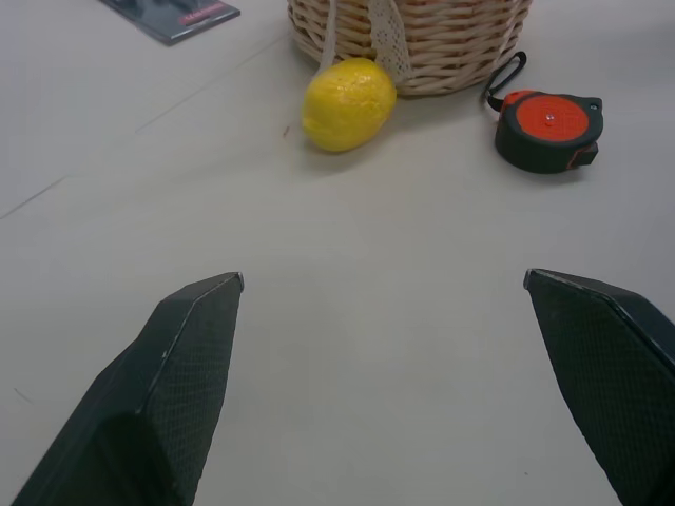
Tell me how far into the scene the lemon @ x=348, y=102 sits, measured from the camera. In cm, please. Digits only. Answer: 25.6
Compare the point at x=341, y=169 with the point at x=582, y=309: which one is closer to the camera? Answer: point at x=582, y=309
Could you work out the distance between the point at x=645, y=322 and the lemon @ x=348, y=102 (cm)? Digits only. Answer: 22.1
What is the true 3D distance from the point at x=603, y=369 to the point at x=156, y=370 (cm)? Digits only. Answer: 7.4
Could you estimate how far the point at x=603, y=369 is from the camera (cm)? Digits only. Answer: 7.2
